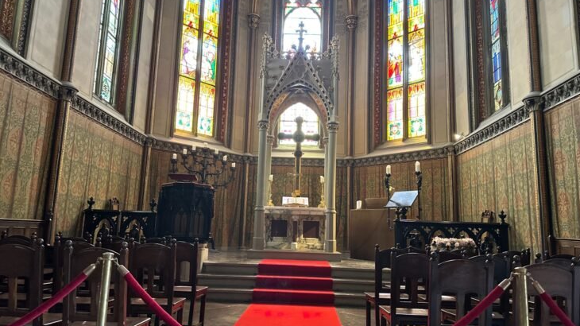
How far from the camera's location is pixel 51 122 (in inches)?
333

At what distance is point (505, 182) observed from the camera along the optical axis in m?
9.77

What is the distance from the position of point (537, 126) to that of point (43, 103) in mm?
9719

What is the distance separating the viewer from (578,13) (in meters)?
7.52

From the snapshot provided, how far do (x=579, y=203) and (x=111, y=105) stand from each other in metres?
11.3

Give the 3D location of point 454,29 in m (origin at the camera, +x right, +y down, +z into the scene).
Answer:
(5.46, -4.46, 13.92)

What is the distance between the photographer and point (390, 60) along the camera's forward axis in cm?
1621

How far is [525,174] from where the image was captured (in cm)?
880

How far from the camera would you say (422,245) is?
9.41 m

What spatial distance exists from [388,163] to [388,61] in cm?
411

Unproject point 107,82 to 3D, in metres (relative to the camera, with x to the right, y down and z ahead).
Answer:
(-5.17, -2.29, 11.89)

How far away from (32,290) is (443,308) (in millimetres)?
4187

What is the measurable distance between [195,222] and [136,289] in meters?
6.51

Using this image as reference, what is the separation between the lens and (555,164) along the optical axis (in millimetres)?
7849

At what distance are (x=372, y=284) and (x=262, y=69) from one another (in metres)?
6.57

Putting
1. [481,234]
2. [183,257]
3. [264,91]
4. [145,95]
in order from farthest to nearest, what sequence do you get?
[145,95] > [264,91] > [481,234] > [183,257]

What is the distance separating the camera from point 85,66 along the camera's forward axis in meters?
9.86

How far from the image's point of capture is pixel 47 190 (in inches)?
323

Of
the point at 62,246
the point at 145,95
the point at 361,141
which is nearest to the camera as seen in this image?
the point at 62,246

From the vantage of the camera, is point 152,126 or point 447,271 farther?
point 152,126

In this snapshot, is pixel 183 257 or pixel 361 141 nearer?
pixel 183 257

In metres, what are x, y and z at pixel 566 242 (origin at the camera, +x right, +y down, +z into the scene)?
(4.84, 1.39, 7.35)

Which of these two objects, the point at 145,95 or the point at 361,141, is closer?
the point at 145,95
